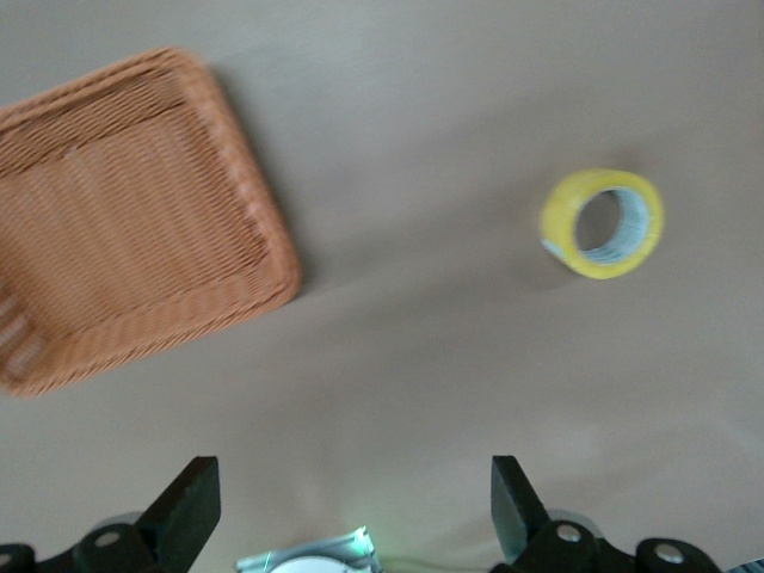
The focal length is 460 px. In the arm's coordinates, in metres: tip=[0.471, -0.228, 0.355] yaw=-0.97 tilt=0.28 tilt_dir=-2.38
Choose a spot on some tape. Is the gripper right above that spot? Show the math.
Tape: at (635, 238)
Where the gripper would land: (359, 232)
Gap right in the picture: about 0.291 m
Gap up in the picture: about -0.008 m
Picture right, in the arm's axes = (cos(yaw), sin(yaw)) = (cos(-0.97), sin(-0.97)) = (0.565, -0.825)
Picture up, in the arm's axes = (-sin(yaw), cos(yaw)) = (0.825, 0.565)
Move = gap right * picture right + gap up * picture up = 0.291 * (0.565, -0.825) + (-0.008) * (0.825, 0.565) = (0.158, -0.245) m
Goal = tip + move = (0.471, -0.228) + (0.158, -0.245) = (0.629, -0.473) m
Length of the move = sqrt(0.158^2 + (-0.245)^2) = 0.292 m
Lined up (within 0.02 m)? 0.292 >= 0.02, so no
